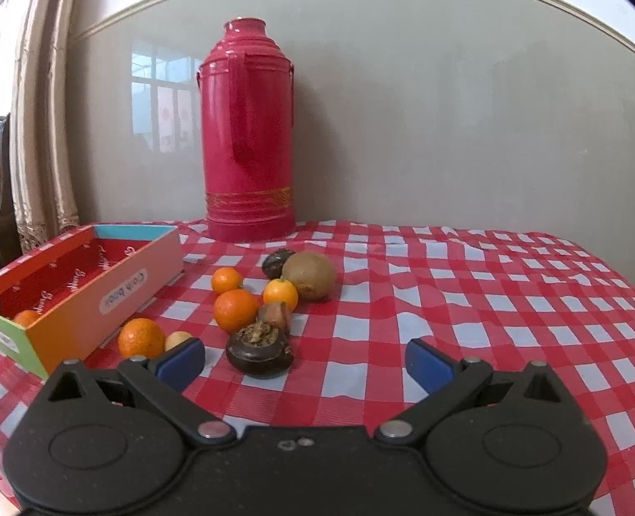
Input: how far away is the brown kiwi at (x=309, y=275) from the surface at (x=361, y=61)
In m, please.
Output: The distance is about 0.422 m.
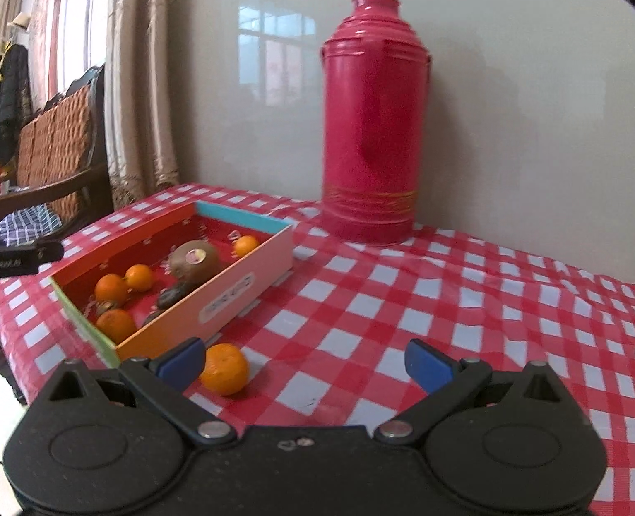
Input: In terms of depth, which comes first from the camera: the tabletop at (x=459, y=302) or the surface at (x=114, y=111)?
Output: The tabletop at (x=459, y=302), it seems.
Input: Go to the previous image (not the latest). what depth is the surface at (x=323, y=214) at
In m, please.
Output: It's 0.580 m away.
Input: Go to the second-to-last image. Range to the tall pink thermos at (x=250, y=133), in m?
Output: I'd say 0.392 m.
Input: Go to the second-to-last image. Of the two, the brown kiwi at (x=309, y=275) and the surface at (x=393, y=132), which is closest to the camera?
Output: The brown kiwi at (x=309, y=275), by the look of it.
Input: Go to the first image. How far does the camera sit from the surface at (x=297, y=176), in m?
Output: Around 0.561 m.
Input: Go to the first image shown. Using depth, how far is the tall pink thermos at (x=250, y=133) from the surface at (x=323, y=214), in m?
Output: Roughly 0.231 m in a straight line.
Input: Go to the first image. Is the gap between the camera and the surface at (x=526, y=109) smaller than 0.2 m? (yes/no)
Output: no
